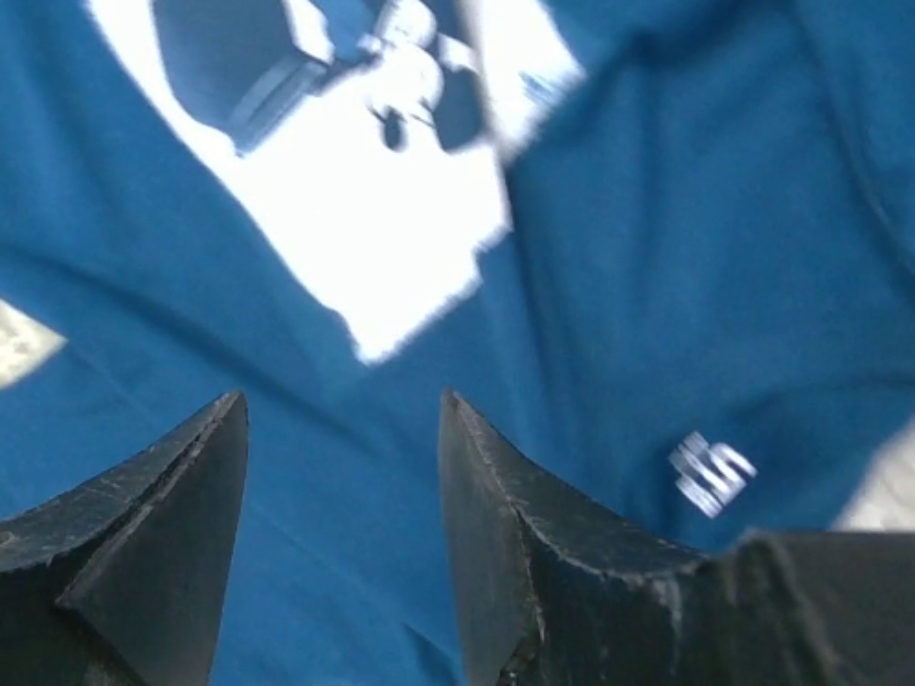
| the blue cloth near (112, 81) separation from fingertips | 203 millimetres |
